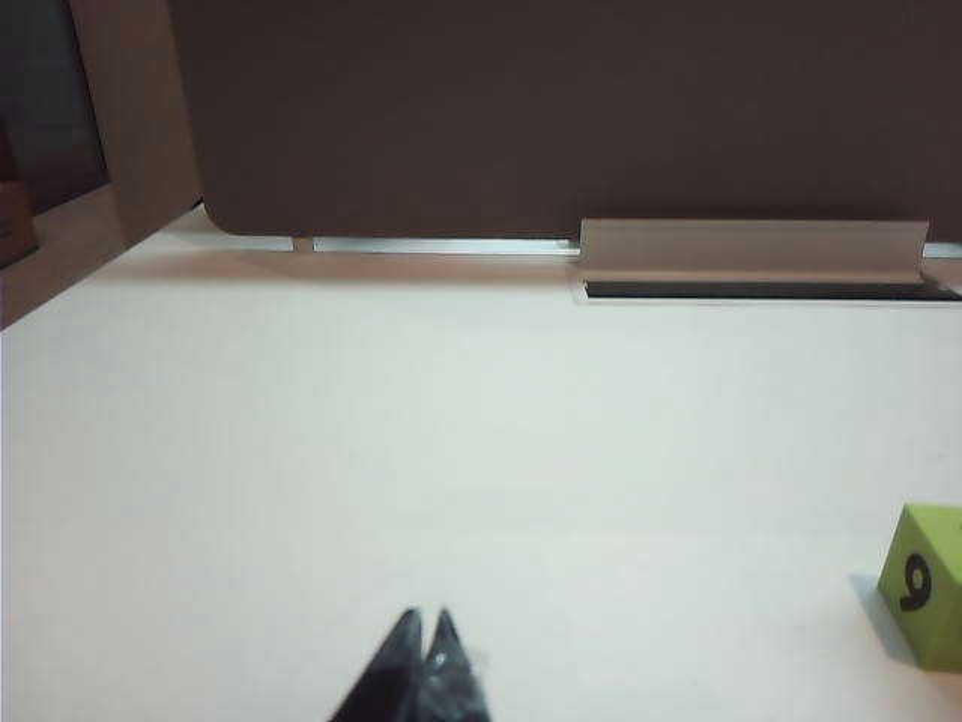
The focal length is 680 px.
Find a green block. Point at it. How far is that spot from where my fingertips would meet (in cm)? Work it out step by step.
Where the fingertips would meet: pixel (427, 636), depth: about 9.5 cm
Green block: pixel (928, 581), depth: about 28.4 cm
Ahead = object depth - fingertip depth = 28.4 - 9.5 = 18.9 cm
Right of the fingertips: about 18.9 cm
Down from the fingertips: about 5.3 cm
Distance = sqrt(ahead^2 + right^2 + down^2) = sqrt(18.9^2 + 18.9^2 + 5.3^2) = 27.2 cm
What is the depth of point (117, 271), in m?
0.74
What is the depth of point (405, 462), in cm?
42.2
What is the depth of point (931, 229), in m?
0.76
